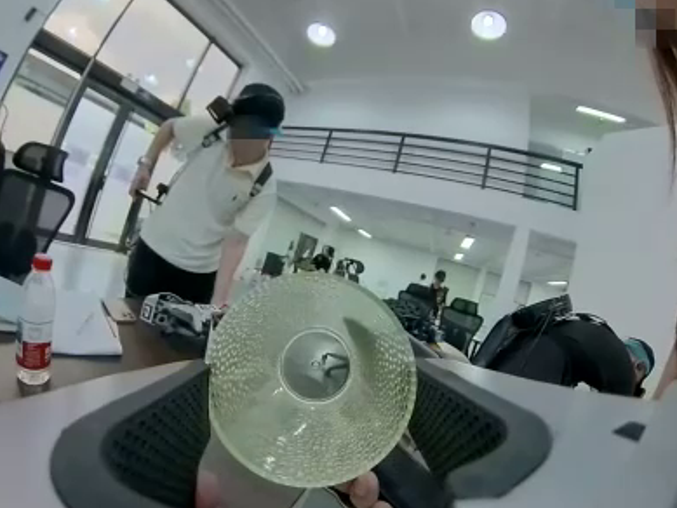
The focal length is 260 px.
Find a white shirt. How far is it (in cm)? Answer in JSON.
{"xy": [211, 202], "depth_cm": 92.9}
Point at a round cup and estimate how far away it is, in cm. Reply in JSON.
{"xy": [310, 380], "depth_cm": 8.4}
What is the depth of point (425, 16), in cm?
330.0
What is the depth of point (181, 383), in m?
0.06
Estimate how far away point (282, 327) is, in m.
0.09
